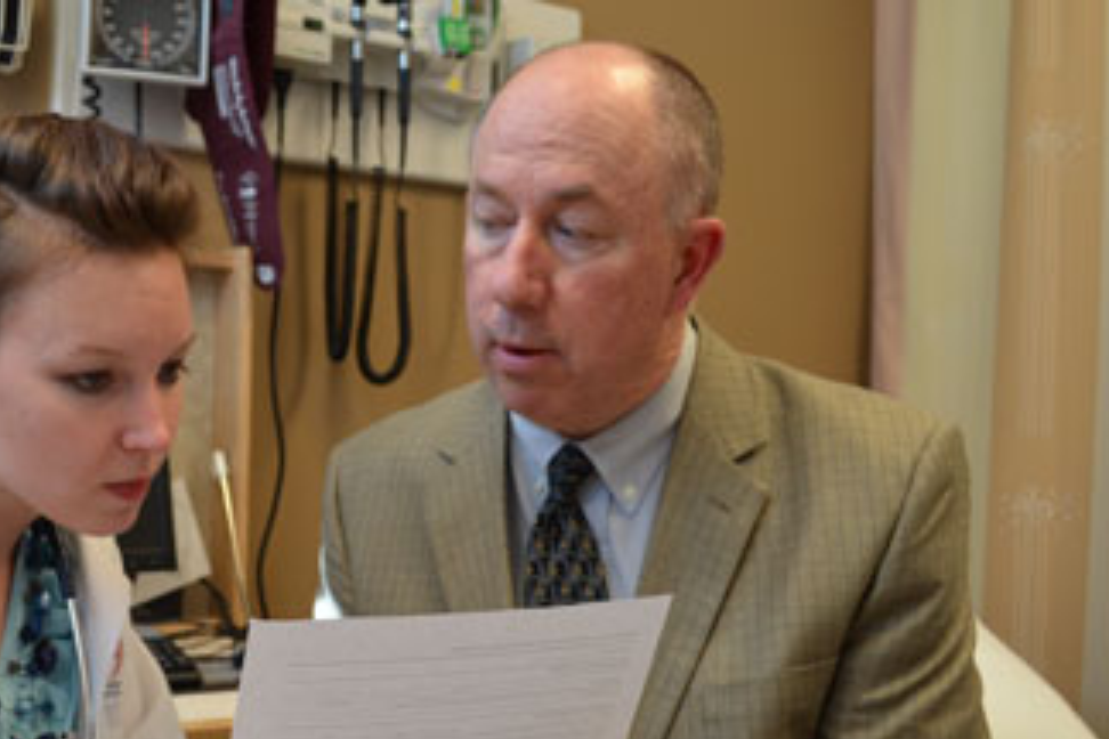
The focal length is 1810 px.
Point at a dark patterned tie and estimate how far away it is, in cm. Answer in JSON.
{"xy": [563, 542], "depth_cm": 128.7}
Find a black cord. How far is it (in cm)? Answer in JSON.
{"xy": [278, 425], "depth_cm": 195.1}
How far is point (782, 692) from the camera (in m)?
1.21
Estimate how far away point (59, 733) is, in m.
1.20
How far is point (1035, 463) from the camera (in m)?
2.00
